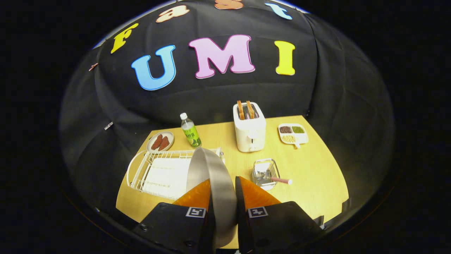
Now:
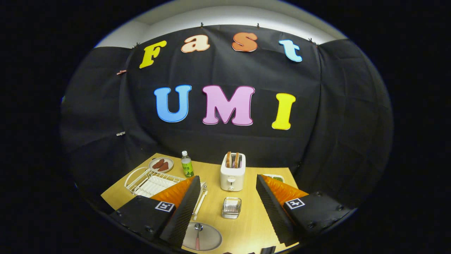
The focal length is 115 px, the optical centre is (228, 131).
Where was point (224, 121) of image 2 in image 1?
[222, 71]
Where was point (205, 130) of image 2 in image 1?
[201, 86]
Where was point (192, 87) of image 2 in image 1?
[176, 46]
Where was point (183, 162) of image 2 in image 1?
[185, 128]
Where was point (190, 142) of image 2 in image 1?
[186, 105]
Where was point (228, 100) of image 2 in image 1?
[222, 49]
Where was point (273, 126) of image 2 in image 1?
[277, 71]
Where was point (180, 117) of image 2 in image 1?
[167, 79]
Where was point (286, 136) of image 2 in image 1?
[293, 81]
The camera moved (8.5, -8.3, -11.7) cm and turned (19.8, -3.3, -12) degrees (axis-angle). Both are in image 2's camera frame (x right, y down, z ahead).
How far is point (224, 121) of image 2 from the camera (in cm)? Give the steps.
Same point in image 1: (222, 71)
Lens distortion: too large to triangulate
Depth by eye ≈ 79.5 cm
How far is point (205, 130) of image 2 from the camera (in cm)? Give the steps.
Same point in image 1: (201, 86)
Lens distortion: too large to triangulate
Depth by eye ≈ 82.0 cm
